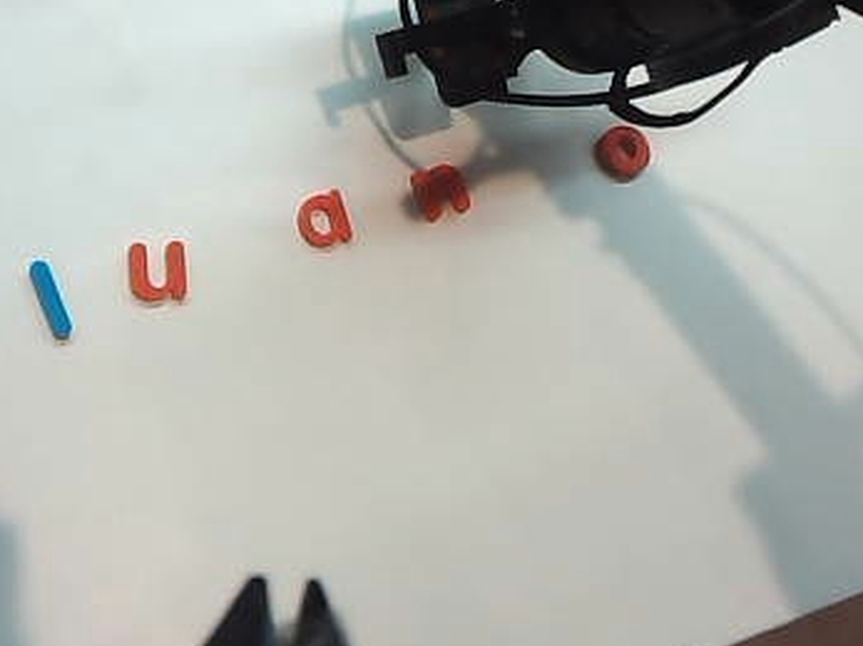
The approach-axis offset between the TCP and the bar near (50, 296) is 289 millimeters.
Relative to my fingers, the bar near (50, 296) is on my left.
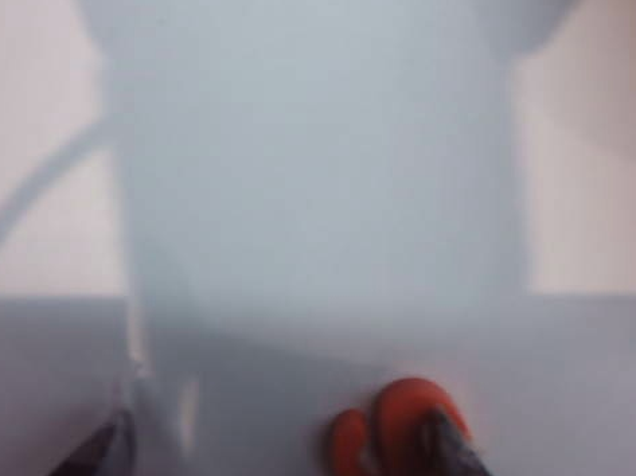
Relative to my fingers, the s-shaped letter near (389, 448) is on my right.
